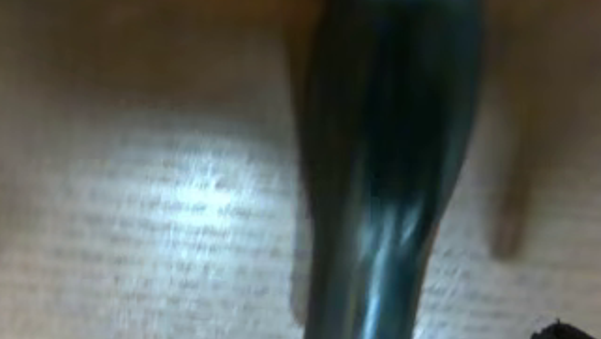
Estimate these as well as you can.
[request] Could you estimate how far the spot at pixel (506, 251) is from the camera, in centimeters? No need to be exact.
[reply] 11cm
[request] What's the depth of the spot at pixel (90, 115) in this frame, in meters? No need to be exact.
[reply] 0.10m
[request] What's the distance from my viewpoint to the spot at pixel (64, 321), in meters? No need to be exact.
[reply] 0.12m
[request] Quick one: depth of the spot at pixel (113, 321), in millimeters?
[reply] 117mm
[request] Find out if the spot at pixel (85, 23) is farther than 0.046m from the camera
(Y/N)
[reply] Y
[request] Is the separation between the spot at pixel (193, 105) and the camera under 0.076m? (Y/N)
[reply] N
